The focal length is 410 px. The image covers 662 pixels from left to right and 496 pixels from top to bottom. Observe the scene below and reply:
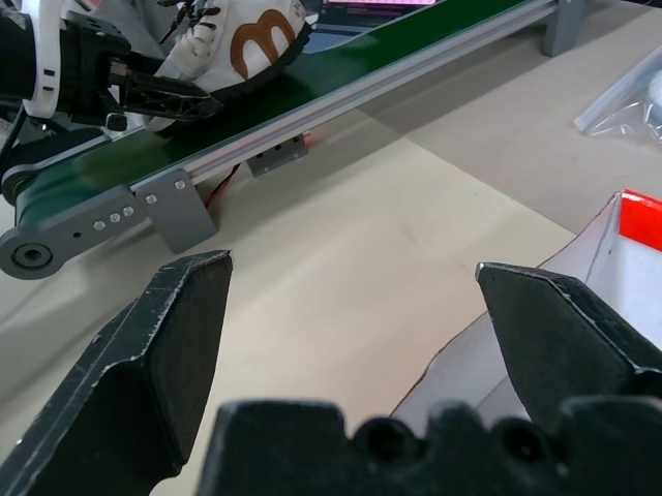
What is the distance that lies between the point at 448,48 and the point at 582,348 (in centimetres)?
38.0

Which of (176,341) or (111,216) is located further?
(111,216)

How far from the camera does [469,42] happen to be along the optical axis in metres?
0.39

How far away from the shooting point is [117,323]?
0.06 meters

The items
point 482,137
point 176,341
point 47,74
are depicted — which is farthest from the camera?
point 482,137

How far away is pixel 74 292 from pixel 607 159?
0.44m

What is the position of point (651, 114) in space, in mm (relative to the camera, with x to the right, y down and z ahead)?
(246, -101, 304)

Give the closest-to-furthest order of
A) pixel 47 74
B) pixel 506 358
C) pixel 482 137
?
1. pixel 506 358
2. pixel 47 74
3. pixel 482 137

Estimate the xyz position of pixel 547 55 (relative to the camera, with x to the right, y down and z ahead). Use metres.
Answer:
(0.242, -0.209, 0.438)

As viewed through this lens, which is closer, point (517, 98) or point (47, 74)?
point (47, 74)

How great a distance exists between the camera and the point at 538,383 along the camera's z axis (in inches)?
3.11

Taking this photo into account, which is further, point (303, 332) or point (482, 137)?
point (482, 137)

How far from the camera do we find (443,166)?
0.35m

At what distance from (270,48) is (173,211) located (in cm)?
15.3

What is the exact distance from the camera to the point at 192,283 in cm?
7.6

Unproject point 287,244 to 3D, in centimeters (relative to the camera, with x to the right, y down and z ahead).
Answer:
(-3.0, -0.2, 32.3)

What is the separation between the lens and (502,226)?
11.32 inches

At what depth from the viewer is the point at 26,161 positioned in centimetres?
34.1

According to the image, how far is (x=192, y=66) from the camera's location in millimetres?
309

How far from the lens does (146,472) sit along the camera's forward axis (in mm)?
64

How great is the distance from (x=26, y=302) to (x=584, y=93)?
527 millimetres

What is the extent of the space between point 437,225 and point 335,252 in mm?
78

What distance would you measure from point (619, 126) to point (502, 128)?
0.292ft
